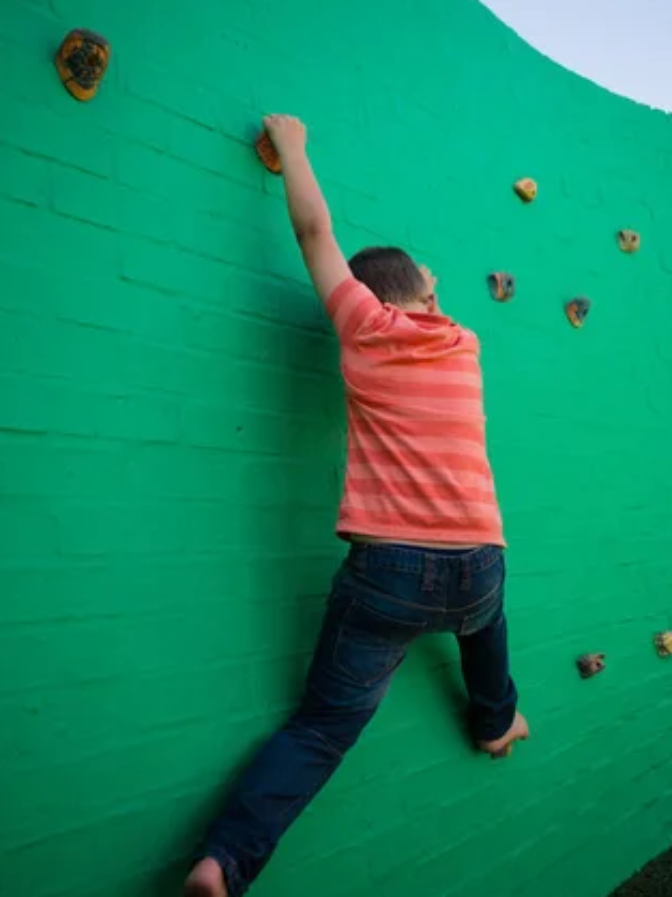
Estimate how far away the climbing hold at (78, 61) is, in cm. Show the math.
Edges: (83, 28), (83, 103)
Physical size ~ 13.7 cm
Size in the image = 103 - 28 = 75 px
Focal length ~ 790 px
Distance = focal length * physical size / size in the image = 790 * 13.7 / 75 = 144.3 cm
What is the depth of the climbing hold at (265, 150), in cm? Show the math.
Edges: (259, 132), (278, 175)
Physical size ~ 10.8 cm
Size in the image = sqrt((278 - 259)**2 + (175 - 132)**2) = 47 px
Distance = focal length * physical size / size in the image = 790 * 10.8 / 47 = 181.5 cm
